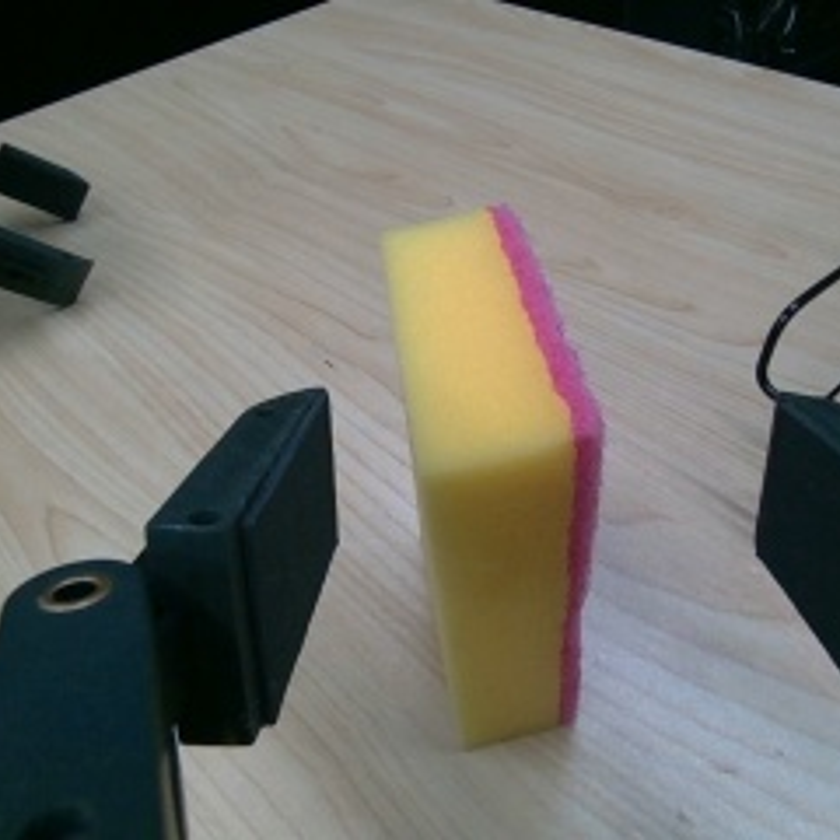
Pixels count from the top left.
- What's the grasp width for the sponge at pixel (498,400)? Answer in centimetres. Return JSON.
- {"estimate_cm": 2.8}
- At what distance from the camera does the sponge at pixel (498,400) appear? Answer in centimetres. Return JSON.
- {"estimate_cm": 12.1}
- longest dimension the sponge at pixel (498,400)
Answer in centimetres. Return JSON.
- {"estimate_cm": 12.4}
